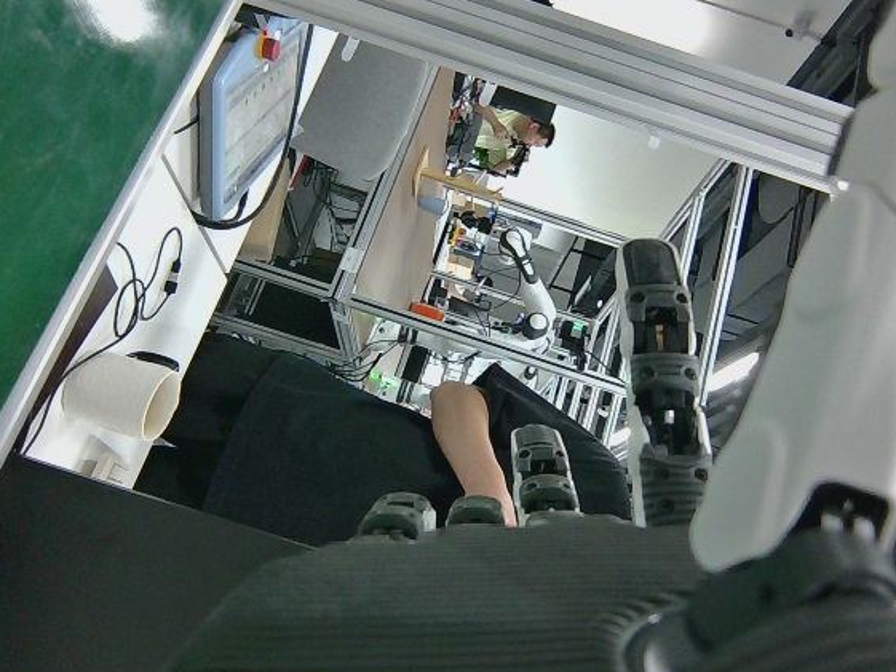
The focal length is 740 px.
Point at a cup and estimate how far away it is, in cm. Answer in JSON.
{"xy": [128, 395], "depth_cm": 81.4}
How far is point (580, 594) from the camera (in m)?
0.094
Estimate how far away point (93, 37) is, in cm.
20.2
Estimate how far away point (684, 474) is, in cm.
18.3
